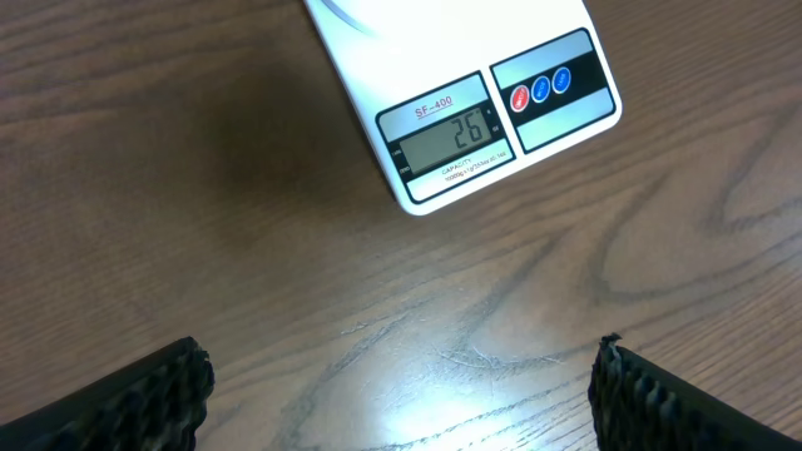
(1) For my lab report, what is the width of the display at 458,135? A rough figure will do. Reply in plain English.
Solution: 2 cm
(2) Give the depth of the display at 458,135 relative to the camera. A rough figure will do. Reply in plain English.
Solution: I'd estimate 23 cm.
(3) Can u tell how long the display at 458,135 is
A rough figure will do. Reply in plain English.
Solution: About 5 cm.
